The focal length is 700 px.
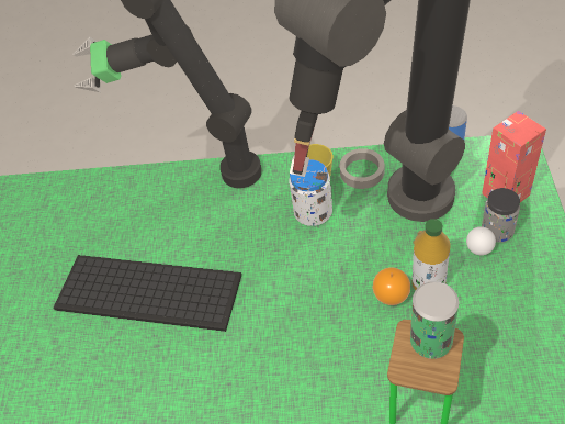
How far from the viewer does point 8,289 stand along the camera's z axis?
4.823ft

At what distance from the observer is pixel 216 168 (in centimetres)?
162.3

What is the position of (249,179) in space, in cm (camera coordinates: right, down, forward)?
(-7.3, -7.2, 155.7)

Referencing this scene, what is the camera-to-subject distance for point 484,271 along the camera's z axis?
4.483ft

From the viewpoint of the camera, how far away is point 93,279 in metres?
1.440

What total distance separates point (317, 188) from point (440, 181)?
0.808 feet

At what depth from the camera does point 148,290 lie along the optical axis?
1408 mm

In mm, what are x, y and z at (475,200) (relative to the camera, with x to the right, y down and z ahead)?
(413, -25, 1481)

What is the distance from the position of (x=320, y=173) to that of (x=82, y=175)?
0.600 meters

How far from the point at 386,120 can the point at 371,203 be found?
1343mm

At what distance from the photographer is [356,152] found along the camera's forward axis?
1575 millimetres

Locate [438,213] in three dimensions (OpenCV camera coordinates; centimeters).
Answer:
(32.5, 0.3, 144.3)

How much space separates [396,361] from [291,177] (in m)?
0.476

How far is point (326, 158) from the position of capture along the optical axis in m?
1.530

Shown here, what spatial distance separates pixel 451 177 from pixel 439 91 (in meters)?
0.304

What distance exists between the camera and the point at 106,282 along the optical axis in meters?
1.431

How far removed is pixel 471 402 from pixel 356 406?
200 millimetres

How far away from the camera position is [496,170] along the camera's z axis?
1401mm
